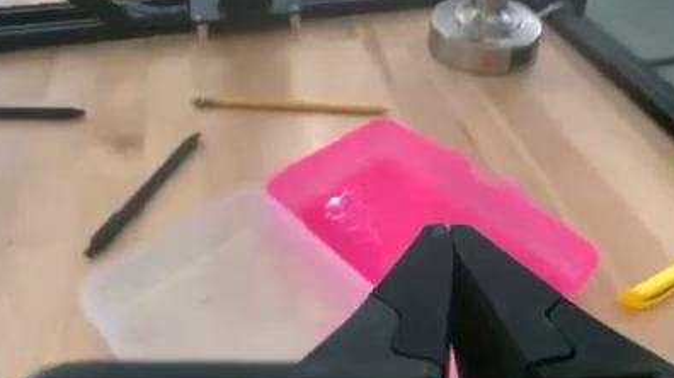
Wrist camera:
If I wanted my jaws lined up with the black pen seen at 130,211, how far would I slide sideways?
Roughly 8.4 inches to the left.
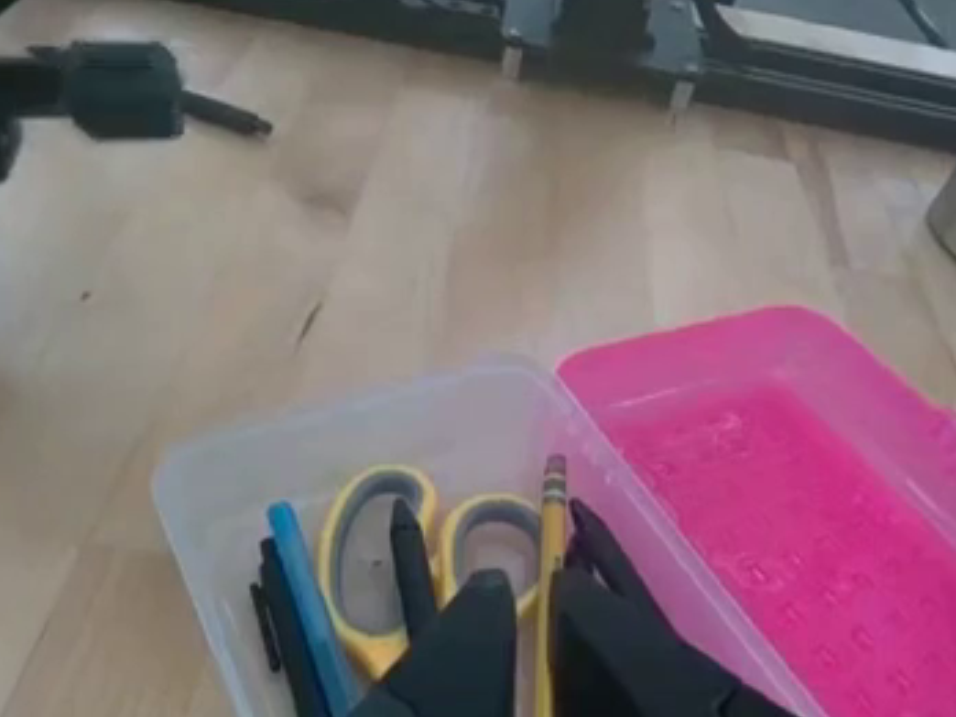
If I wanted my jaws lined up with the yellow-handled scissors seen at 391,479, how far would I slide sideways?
Roughly 1.2 inches to the left.
